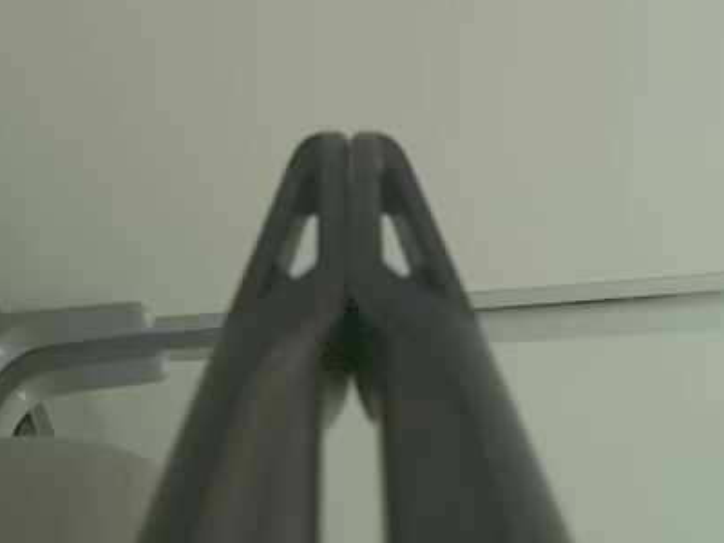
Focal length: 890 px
### How far is the surface at [567, 290] located from the surface at [105, 49]?
52.8 cm

### Could you estimate how far the surface at [105, 49] is from the camera?
75.2 cm

### Is the distance from the camera to the surface at [353, 76] smaller than the distance from the camera to the surface at [567, 290]?
yes

### From the viewpoint of this shot, is the surface at [84, 190] under 53 cm away?
no

### What's the z-distance of the surface at [719, 348] from the camera?
97.7 cm

### Which is the more faraway one, the surface at [596, 433] or the surface at [661, 55]?
the surface at [596, 433]

